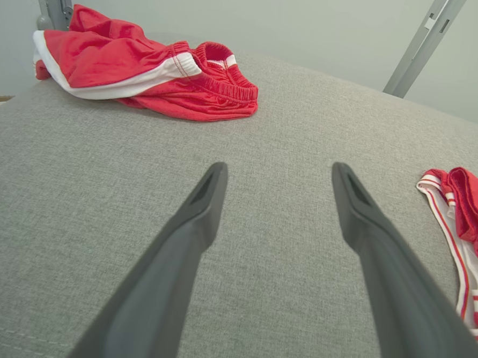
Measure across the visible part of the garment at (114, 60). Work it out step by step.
Physical span ≈ 26.1 cm
Edges: (33, 38), (256, 100)
Span in the image = √((256 − 33)² + (100 − 38)²) = 231 px
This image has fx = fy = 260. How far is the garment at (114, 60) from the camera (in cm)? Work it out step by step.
Depth = focal length × physical span / span in the image = 260 × 26.1 / 231 = 29.4 cm
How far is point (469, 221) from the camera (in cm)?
23.6
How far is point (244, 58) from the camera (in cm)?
44.4
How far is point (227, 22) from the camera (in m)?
0.73
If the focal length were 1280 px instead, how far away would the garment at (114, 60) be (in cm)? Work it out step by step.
Depth = focal length × physical span / span in the image = 1280 × 26.1 / 231 = 144.6 cm
